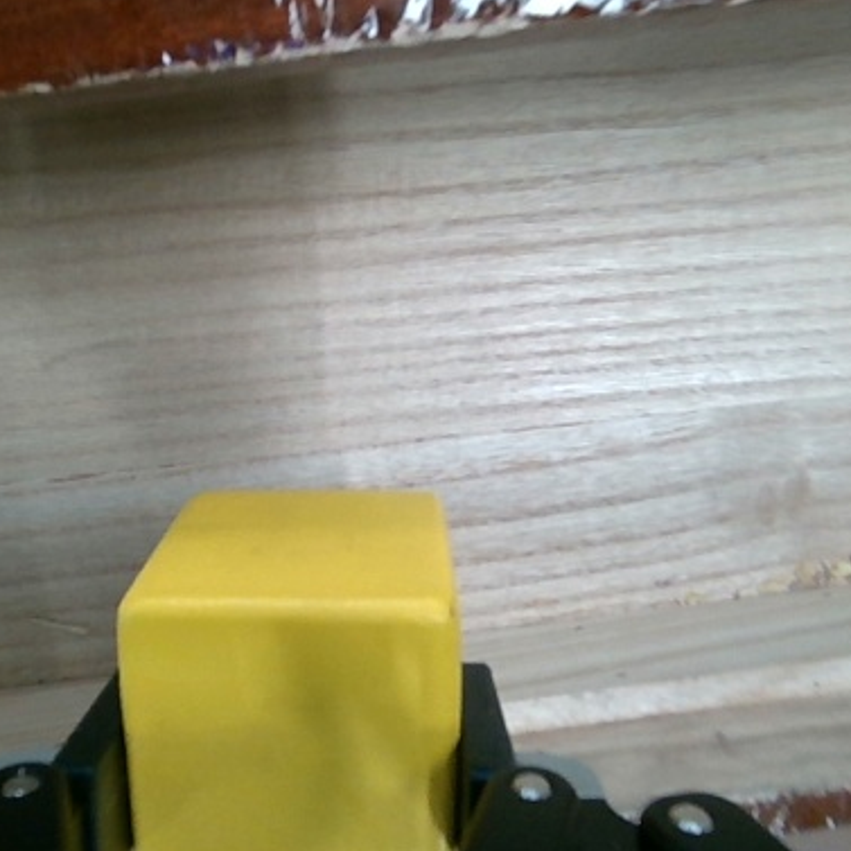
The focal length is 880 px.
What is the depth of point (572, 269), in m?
0.205
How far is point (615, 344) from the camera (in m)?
0.208
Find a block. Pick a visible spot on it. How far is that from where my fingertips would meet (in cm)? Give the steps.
Where the fingertips would meet: at (309, 712), depth: about 16.4 cm
Block: at (287, 628), depth: about 13.7 cm
Forward = object depth - fingertip depth = 13.7 - 16.4 = -2.7 cm
Right of the fingertips: about -0.2 cm
Down from the fingertips: about -2.3 cm
Distance = sqrt(forward^2 + right^2 + down^2) = sqrt((-2.7)^2 + (-0.2)^2 + (-2.3)^2) = 3.6 cm
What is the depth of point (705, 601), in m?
0.219
